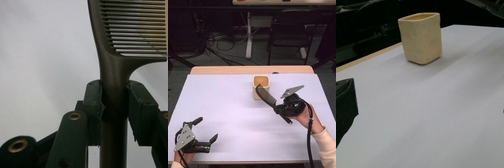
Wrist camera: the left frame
Input: Could you estimate how far point [23, 66] is from the camera? No need to be exact.
Output: 26 centimetres
Input: how far point [123, 18] from point [92, 100]
No need to be exact.
Output: 5 centimetres
Input: What's nearer the camera in this picture, point [3, 129] or the comb at [117, 66]?
Output: the comb at [117, 66]
Input: I'd like to know which is nearer the camera: point [45, 88] or point [92, 100].
Output: point [92, 100]
Input: is the camera less than 50 centimetres away from point [53, 36]
Output: yes
Input: Taking 4.8 centimetres as the threshold, is point [106, 18] beyond it from the camera?
Output: yes
Input: Quick check: how far is the comb at [117, 66] from point [3, 129]? No need to be exact.
Output: 20 centimetres
Input: how far is point [53, 36] from point [45, 88] in real life
No need to be exact.
Output: 10 centimetres
